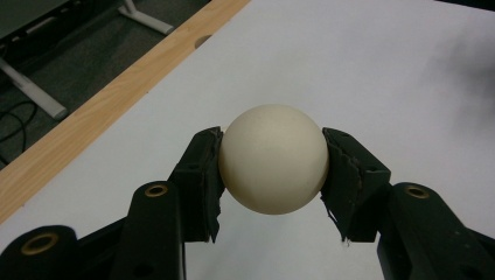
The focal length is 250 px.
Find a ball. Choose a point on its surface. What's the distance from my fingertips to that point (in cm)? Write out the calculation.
Where the fingertips would meet: pixel (269, 157), depth ≈ 11.4 cm
Ball: pixel (273, 151), depth ≈ 7.8 cm
Ahead = object depth - fingertip depth = 7.8 - 11.4 = -3.6 cm
Right of the fingertips ≈ -0.2 cm
Down from the fingertips ≈ -0.4 cm
Straight-line distance = √(ahead² + right² + down²) = √((-3.6)² + (-0.2)² + (-0.4)²) = 3.6 cm
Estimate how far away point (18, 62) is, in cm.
153.8
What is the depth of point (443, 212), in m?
0.06
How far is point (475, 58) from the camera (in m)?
0.35
